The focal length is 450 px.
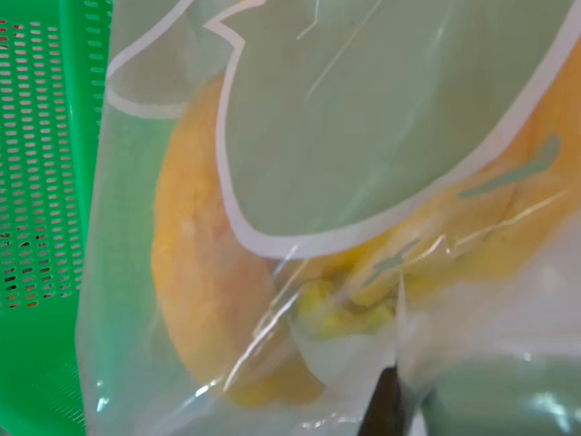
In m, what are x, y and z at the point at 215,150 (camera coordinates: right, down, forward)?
(-0.021, -0.020, 0.147)

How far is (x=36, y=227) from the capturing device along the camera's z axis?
510 mm

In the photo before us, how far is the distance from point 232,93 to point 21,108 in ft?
1.382

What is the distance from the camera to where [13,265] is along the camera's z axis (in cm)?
50.0

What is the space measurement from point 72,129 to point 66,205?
263 mm

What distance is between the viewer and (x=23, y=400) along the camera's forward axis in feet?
1.456

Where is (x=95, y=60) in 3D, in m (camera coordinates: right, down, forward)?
(-0.107, -0.086, 0.285)

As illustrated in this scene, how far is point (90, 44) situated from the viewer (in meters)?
0.284

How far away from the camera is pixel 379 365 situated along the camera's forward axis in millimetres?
127

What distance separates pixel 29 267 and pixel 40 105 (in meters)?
0.142

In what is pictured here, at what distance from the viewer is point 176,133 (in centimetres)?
15.9

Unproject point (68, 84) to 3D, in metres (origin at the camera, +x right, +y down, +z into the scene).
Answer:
(-0.116, -0.070, 0.277)

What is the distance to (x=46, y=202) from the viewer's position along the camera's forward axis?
513mm

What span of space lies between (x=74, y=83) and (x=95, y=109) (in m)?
0.016

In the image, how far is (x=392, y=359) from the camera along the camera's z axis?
0.413ft

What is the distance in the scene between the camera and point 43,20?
1.593 ft

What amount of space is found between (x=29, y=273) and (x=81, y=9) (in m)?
0.297
